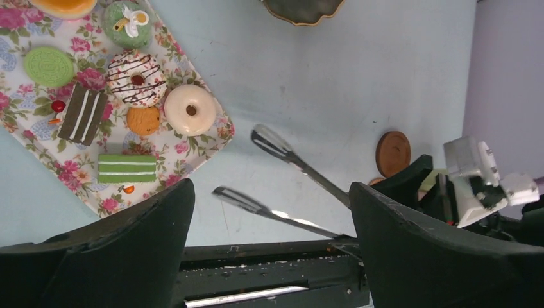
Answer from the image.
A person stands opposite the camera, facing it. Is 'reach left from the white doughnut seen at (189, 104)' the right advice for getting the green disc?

no

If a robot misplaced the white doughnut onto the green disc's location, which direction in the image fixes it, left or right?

right

